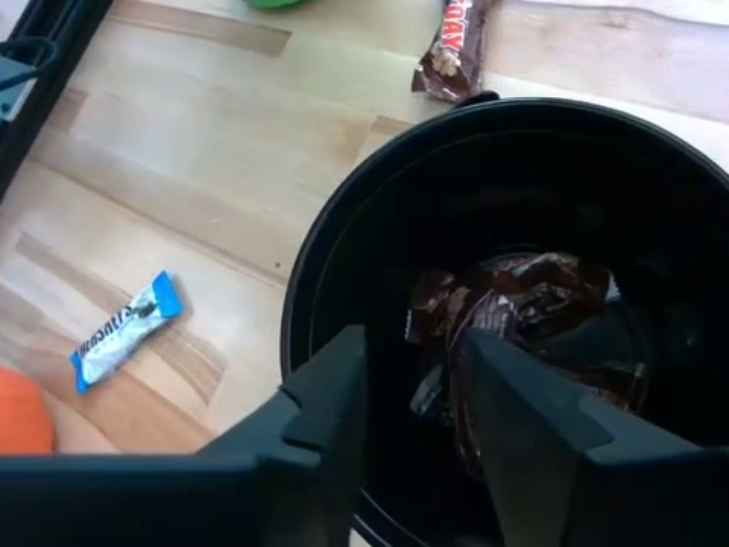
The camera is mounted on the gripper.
What's the distance from my viewpoint to point (597, 407)? (in inches) -> The camera is 2.7in from point (597, 407).
I want the one farther from the camera, point (374, 325) or point (530, 119). -> That's point (374, 325).
Point (49, 330) or point (538, 377): which one is nearer the camera? -> point (538, 377)
what is distance of point (167, 142) to the camera
(in inches) -> Its depth is about 14.7in.
distance camera point (145, 373)
(in inches) -> It's about 12.9in away.
